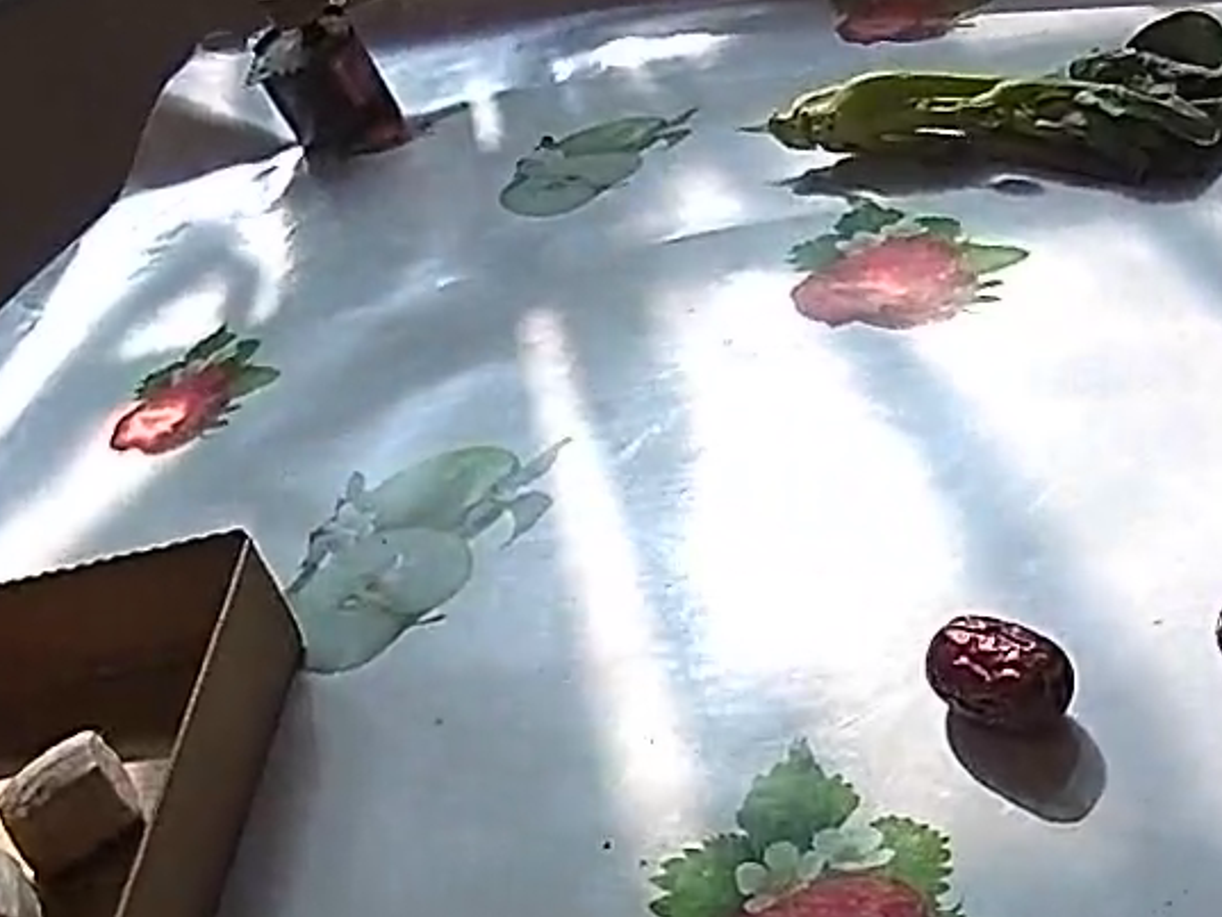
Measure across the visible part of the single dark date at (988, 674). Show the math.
Actual size ≈ 3.1 cm
Edge pixels: (924, 656), (1073, 698)
Apparent size = √((1073 − 924)² + (698 − 656)²) = 155 px
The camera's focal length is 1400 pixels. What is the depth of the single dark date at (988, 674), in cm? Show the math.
Depth = focal length × actual size / apparent size = 1400 × 3.1 / 155 = 28.0 cm
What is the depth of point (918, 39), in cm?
56.7
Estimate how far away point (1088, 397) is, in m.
0.343
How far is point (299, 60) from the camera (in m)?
0.664
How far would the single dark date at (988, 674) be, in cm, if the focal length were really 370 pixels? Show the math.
Depth = focal length × actual size / apparent size = 370 × 3.1 / 155 = 7.4 cm
